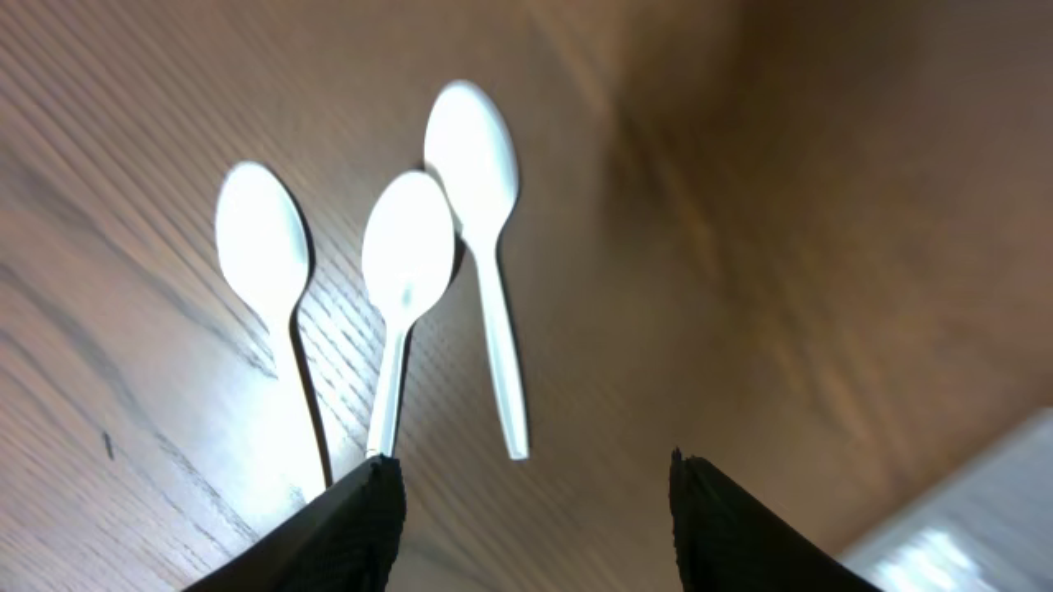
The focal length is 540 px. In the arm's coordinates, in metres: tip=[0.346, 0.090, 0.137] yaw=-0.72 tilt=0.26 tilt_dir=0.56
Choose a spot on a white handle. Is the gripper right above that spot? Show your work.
White handle: at (496, 306)
Where the gripper would land: (504, 304)
Error right in the picture ≈ -0.004 m
Error up in the picture ≈ 0.000 m
Picture right, in the arm's axes = (cos(yaw), sin(yaw)) = (cos(-0.72), sin(-0.72)) = (0.752, -0.659)
Picture up, in the arm's axes = (-sin(yaw), cos(yaw)) = (0.659, 0.752)
Move = error right × picture right + error up × picture up = -0.004 × (0.752, -0.659) + 0.000 × (0.659, 0.752) = (-0.003, 0.003) m
Goal = tip + move = (0.346, 0.090) + (-0.003, 0.003) = (0.343, 0.093) m
Length of the move = √((-0.003)² + 0.003²) = 0.004 m
Lined up (within 0.02 m)? 0.004 < 0.02, so yes
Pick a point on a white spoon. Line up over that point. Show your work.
White spoon: at (260, 235)
Where the gripper would land: (504, 304)
Error right in the picture ≈ -0.102 m
Error up in the picture ≈ 0.030 m
Picture right, in the arm's axes = (cos(yaw), sin(yaw)) = (cos(-0.72), sin(-0.72)) = (0.752, -0.659)
Picture up, in the arm's axes = (-sin(yaw), cos(yaw)) = (0.659, 0.752)
Move = error right × picture right + error up × picture up = -0.102 × (0.752, -0.659) + 0.030 × (0.659, 0.752) = (-0.057, 0.090) m
Goal = tip + move = (0.346, 0.090) + (-0.057, 0.090) = (0.289, 0.180) m
Length of the move = √((-0.057)² + 0.090²) = 0.107 m
Lined up before moving (within 0.02 m)? 0.107 ≥ 0.02, so no
